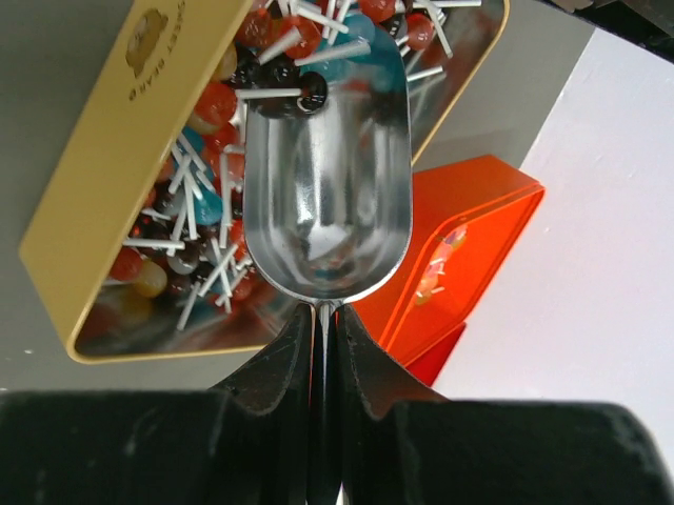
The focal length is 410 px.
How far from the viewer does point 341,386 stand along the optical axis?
3.15 inches

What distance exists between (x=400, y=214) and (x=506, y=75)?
23.9 centimetres

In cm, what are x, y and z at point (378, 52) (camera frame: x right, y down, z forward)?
(1.5, -7.1, 14.3)

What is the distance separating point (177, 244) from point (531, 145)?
411 millimetres

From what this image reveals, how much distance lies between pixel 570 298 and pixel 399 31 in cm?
41.5

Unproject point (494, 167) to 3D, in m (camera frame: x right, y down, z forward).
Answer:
(0.138, -0.077, 0.360)

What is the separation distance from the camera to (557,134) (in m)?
0.434

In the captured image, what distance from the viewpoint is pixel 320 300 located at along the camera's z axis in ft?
0.430

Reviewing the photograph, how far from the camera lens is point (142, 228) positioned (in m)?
0.162

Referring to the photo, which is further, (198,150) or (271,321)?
(271,321)

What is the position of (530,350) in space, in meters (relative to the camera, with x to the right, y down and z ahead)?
(0.254, 0.125, 0.539)

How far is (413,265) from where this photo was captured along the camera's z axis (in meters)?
0.277

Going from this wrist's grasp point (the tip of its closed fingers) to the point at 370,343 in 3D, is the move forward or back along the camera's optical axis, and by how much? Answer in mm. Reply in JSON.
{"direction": "back", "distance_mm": 44}

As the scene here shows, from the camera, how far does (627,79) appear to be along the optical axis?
1.243 ft

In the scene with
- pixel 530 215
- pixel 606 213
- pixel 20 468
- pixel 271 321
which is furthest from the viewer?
pixel 606 213

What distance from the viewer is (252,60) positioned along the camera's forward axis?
14.2 cm

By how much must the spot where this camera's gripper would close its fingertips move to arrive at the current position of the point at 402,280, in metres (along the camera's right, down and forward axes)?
(0.049, -0.003, 0.138)

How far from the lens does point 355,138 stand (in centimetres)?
14.3

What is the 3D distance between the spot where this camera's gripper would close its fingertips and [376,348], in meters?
0.051

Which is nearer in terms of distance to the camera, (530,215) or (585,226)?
(530,215)

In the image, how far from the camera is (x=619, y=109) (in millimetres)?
390

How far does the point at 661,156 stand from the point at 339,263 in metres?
0.398

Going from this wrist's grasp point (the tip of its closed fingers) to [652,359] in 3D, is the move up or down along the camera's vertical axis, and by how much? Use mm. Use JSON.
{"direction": "down", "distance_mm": 91}

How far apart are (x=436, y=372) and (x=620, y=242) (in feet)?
0.927

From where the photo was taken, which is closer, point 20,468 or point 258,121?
point 20,468

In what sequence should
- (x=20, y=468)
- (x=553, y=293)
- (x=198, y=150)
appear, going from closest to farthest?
(x=20, y=468), (x=198, y=150), (x=553, y=293)

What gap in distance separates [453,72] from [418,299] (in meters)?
0.307
